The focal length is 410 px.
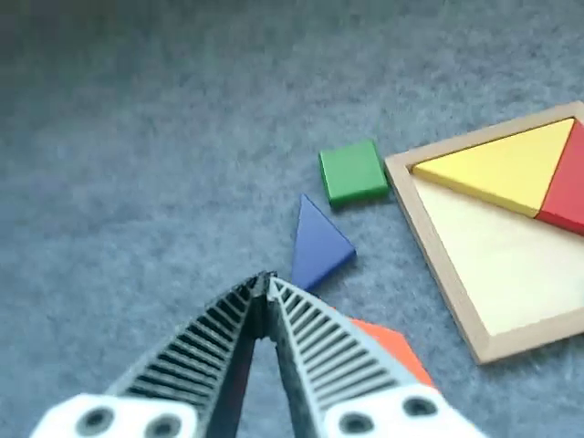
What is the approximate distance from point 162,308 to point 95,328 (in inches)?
1.66

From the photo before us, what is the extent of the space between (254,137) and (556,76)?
19.5 centimetres

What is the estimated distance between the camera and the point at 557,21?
278 millimetres

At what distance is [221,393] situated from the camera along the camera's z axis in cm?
8.3

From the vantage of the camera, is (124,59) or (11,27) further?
(11,27)

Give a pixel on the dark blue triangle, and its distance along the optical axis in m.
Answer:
(318, 245), 0.229 m

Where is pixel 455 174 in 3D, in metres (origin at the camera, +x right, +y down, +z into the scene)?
(0.092, -0.025, 0.231)

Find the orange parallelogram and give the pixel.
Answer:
(388, 347)

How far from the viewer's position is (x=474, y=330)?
0.197 meters

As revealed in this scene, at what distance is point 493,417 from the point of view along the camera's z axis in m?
0.186

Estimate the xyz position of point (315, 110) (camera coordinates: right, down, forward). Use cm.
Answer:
(1.6, -7.4, 27.9)

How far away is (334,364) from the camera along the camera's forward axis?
3.39 inches

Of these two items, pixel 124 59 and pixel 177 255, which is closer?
pixel 177 255

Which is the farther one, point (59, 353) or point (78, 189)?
point (78, 189)

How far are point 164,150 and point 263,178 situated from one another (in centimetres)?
7.9

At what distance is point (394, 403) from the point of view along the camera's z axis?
74 mm

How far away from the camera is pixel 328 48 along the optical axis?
0.302 metres

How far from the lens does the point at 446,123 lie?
0.256m

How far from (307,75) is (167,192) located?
128 millimetres
